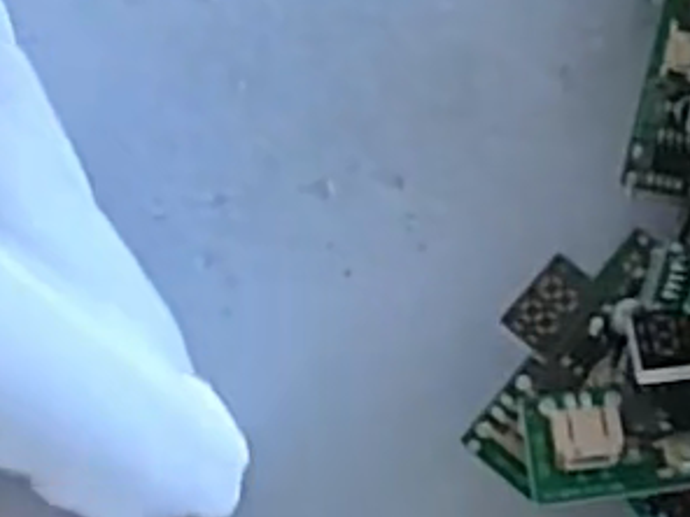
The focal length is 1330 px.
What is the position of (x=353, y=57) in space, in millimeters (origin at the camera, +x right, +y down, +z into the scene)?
(1, -30, 195)

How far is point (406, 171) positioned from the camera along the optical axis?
192mm

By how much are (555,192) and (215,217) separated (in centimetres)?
4.9

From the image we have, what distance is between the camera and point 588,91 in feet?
0.626

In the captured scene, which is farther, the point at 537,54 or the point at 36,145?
the point at 537,54

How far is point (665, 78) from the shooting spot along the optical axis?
0.171 meters

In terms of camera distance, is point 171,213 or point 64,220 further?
point 171,213

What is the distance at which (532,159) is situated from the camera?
0.625 feet

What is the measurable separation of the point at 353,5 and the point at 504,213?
0.038m

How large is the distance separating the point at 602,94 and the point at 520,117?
0.012m

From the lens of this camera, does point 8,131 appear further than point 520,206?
No

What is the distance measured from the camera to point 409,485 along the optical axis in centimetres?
18.3

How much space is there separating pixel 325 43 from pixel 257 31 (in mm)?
10

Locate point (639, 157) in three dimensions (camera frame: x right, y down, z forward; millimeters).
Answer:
(39, -13, 173)

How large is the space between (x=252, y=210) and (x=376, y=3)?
36 millimetres

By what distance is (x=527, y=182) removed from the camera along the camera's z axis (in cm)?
19.0

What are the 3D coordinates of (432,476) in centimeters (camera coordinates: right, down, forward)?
(1.2, 3.0, 18.2)

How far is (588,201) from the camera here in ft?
0.617

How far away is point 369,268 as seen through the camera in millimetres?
189

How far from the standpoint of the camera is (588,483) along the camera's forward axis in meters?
0.162

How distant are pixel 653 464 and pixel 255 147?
2.89 inches
